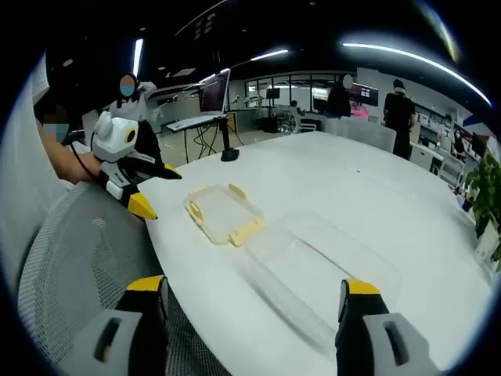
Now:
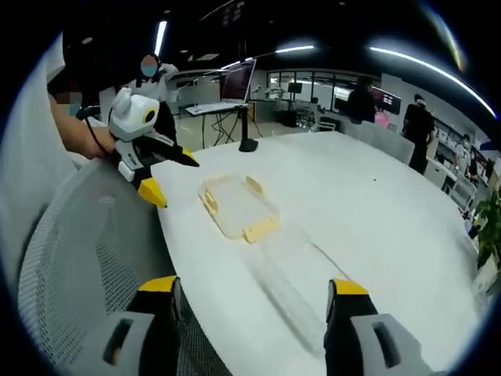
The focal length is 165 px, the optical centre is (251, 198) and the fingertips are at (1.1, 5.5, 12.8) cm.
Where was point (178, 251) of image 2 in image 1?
[168, 260]
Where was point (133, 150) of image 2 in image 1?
[119, 169]
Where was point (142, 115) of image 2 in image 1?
[123, 136]
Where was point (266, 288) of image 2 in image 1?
[259, 290]
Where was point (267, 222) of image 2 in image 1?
[251, 225]
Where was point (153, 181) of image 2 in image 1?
[141, 195]
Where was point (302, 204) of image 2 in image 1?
[286, 204]
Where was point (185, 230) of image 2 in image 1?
[174, 241]
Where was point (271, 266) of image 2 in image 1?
[260, 267]
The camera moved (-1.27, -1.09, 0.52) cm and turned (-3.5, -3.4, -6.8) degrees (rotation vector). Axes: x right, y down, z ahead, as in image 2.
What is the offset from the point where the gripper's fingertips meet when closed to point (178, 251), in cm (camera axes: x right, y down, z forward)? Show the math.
In image 1: (168, 260)
Lens distortion: too large to triangulate
Depth by eye ~ 22.9 cm
Right of the camera ~ -11.4 cm
Down from the camera ~ 8.3 cm
Offset = (right, down, depth) - fingertips = (-11.4, 8.3, 22.9) - (1.1, 5.5, 12.8) = (-12.5, 2.8, 10.1) cm
Would the fingertips close on that exact spot? no
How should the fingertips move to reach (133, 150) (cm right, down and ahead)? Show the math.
In image 1: (119, 169)
Lens distortion: too large to triangulate
Depth by eye ~ 20.4 cm
Right of the camera ~ -18.7 cm
Down from the camera ~ -7.7 cm
Offset = (right, down, depth) - fingertips = (-18.7, -7.7, 20.4) - (1.1, 5.5, 12.8) = (-19.8, -13.2, 7.6) cm
Would the fingertips close on that exact spot? no
